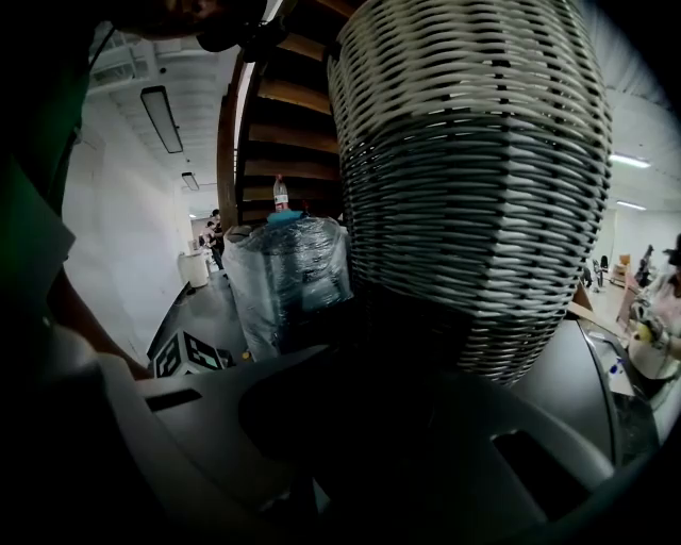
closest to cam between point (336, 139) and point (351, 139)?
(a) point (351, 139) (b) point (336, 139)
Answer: (a)
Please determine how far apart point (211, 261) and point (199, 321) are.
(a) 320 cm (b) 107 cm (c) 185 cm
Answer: (a)
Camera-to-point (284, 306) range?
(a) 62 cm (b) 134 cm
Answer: (a)
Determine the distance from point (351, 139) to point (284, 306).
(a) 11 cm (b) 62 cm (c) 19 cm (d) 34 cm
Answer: (b)
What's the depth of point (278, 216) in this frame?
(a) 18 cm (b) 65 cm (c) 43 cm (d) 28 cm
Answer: (b)
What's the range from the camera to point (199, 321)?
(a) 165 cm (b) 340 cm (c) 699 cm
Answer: (a)
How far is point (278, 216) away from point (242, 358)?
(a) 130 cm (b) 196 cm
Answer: (a)
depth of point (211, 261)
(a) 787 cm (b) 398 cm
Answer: (b)
